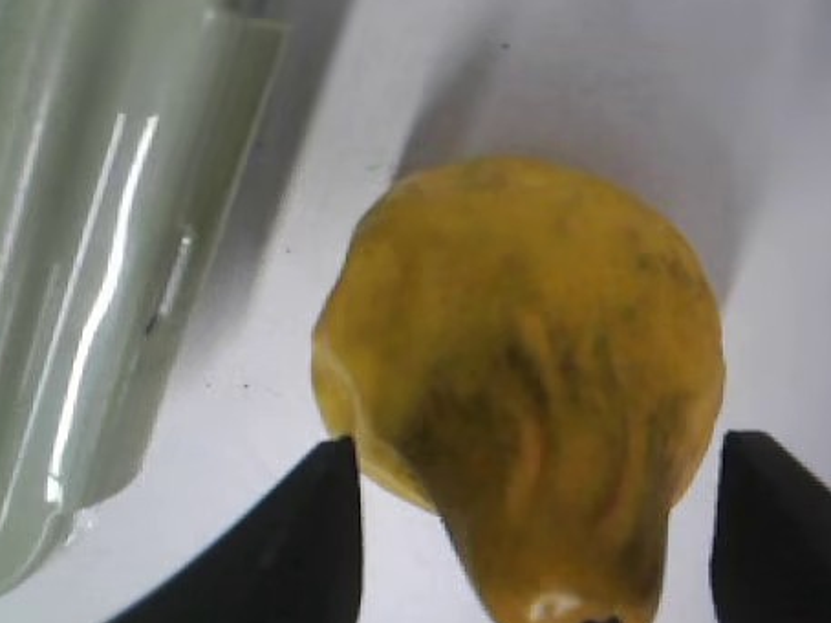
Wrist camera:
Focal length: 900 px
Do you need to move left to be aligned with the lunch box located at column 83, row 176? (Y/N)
Y.
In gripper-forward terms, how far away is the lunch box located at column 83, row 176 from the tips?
2.4 cm.
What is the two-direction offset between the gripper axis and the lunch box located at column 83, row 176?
Left 6.2 cm and up 3.8 cm.
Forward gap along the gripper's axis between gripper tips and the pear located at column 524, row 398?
0.9 cm.
